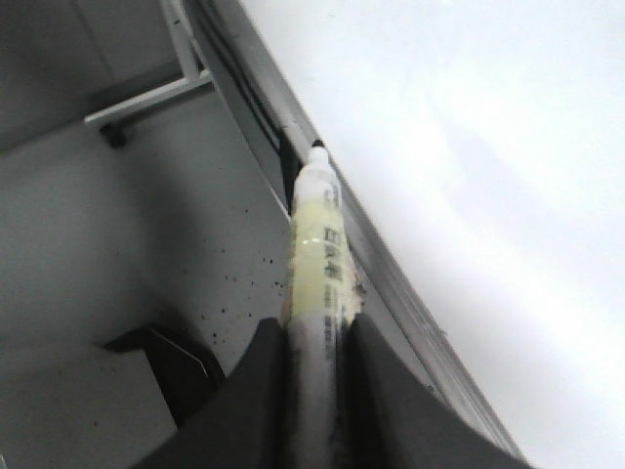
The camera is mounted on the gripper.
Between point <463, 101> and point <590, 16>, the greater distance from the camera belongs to point <463, 101>.
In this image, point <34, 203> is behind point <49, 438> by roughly 688 mm.
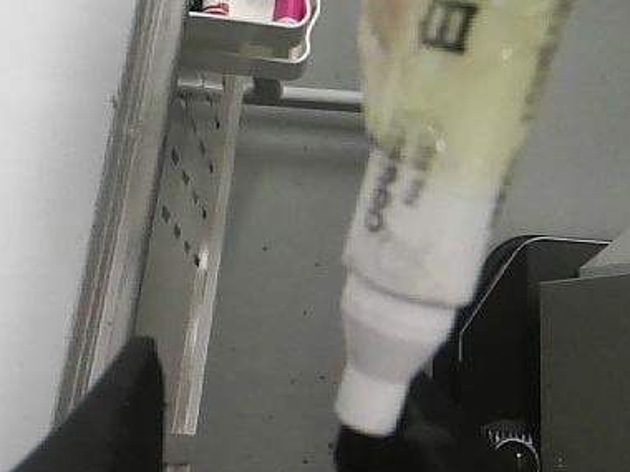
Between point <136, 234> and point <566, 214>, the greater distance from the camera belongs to point <566, 214>.
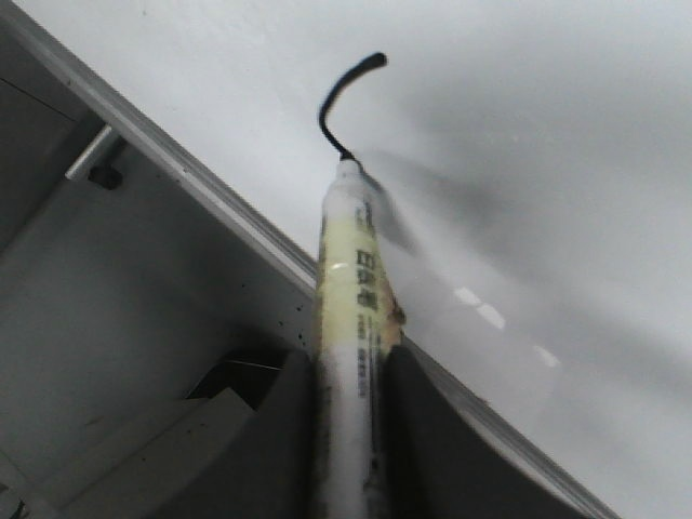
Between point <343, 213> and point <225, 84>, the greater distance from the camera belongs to point <225, 84>.
